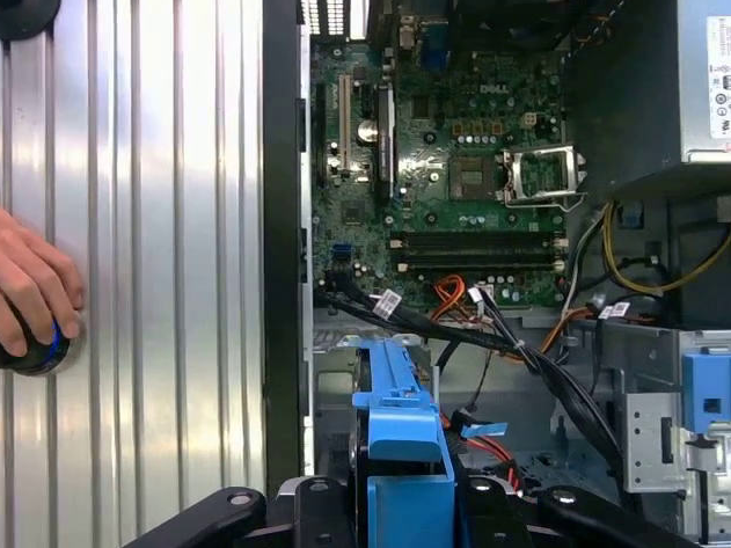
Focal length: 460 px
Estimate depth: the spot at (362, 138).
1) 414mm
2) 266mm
1) 414mm
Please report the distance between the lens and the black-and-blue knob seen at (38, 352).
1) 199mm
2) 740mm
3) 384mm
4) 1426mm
3) 384mm
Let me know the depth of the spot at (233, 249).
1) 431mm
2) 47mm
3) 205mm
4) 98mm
1) 431mm
